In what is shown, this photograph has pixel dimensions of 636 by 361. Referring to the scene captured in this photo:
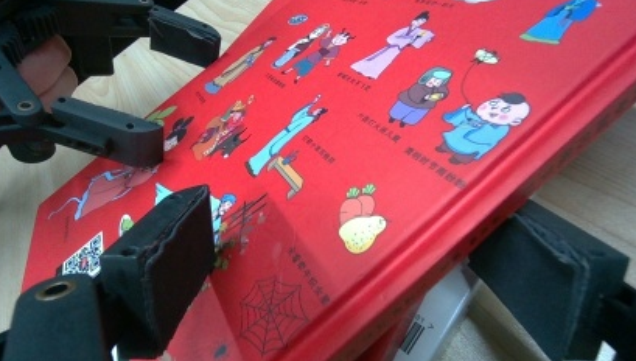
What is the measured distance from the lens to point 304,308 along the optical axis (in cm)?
7.2

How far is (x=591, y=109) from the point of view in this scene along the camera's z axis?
7.3 centimetres

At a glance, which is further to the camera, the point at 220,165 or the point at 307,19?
the point at 307,19

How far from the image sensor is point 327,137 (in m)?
0.101

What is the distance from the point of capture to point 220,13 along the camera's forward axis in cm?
30.8

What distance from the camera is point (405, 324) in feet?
0.315

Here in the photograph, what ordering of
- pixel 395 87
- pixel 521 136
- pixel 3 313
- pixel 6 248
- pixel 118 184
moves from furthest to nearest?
pixel 6 248 → pixel 3 313 → pixel 118 184 → pixel 395 87 → pixel 521 136

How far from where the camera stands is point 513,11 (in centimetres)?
9.8

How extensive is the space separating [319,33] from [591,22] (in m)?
0.105

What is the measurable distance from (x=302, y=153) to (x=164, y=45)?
0.488 ft

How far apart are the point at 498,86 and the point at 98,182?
17.6 cm

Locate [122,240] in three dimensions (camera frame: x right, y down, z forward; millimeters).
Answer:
(-37, 11, 62)

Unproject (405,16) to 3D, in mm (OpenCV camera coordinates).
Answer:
(33, -63, 129)

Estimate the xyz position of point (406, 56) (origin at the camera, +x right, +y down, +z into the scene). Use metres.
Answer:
(0.028, -0.040, 0.108)

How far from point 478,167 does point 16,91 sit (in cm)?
16.5

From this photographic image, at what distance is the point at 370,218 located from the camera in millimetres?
78

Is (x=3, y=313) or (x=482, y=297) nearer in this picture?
(x=482, y=297)

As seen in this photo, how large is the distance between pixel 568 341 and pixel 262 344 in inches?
2.30

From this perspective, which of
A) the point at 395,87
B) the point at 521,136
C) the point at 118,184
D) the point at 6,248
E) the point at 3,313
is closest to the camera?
the point at 521,136

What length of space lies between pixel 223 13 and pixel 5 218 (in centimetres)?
24.1

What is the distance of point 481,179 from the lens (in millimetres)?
73

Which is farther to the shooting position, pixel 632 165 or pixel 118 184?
pixel 118 184

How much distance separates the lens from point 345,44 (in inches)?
5.38
